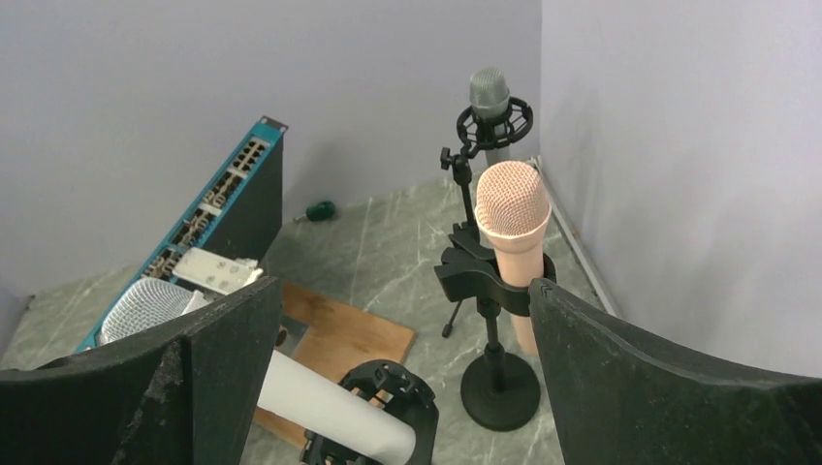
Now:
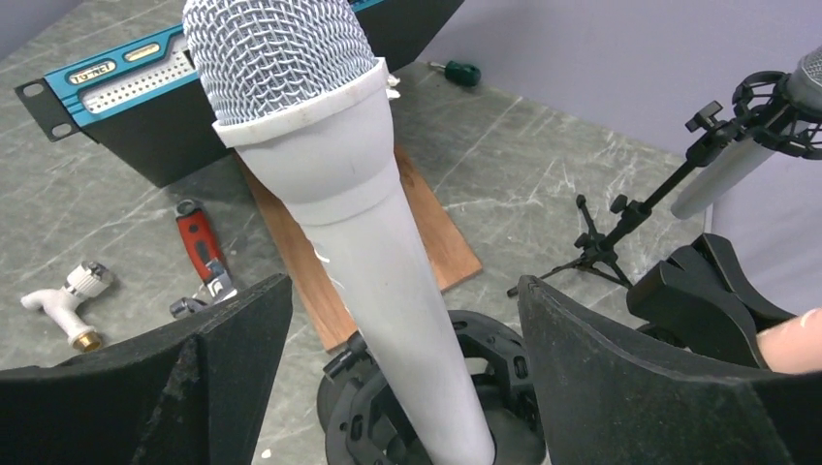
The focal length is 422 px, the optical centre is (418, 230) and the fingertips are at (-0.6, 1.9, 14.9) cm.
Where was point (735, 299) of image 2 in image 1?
[478, 260]
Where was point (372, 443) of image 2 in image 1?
out of view
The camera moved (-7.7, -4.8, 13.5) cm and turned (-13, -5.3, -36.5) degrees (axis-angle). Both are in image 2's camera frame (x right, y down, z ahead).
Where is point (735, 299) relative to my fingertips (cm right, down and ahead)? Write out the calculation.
Same point in image 1: (478, 260)
Lens distortion: small
With the camera's turn undone = (478, 260) rotated by (13, 5.3, 36.5) degrees = (515, 213)
Shift in x = 515 - 735 = -220 px
Pixels from centre = 515 - 418 = 97 px
Depth = (focal length · move right - pixels from centre · move ahead) / shift = (422 · (-7.7) - 97 · 13.5) / (-220) = (-3249.4 - 1309.5) / (-220) = -4558.9 / (-220) = 20.7 cm
Right of the camera ≈ 15.7 cm
Down from the camera ≈ 3.4 cm
From the fingertips = (right, down, depth) - fingertips = (15.7, 3.4, 20.7) - (-0.6, 1.9, 14.9) = (16.3, 1.5, 5.8) cm
Is that point where the fingertips would close? no
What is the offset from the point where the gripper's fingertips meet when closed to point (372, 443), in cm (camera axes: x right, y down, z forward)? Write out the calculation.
Same point in image 1: out of view, so can't triangulate
Depth ≈ 18.2 cm
Right of the camera = (x - centre x) · depth / focal length = (372 - 418) · 18.2 / 422 = -2.0 cm
Down from the camera = (y - centre y) · depth / focal length = (443 - 230) · 18.2 / 422 = 9.2 cm
From the fingertips = (right, down, depth) - fingertips = (-2.0, 9.2, 18.2) - (-0.6, 1.9, 14.9) = (-1.4, 7.3, 3.3) cm
Is that point where the fingertips would close? no
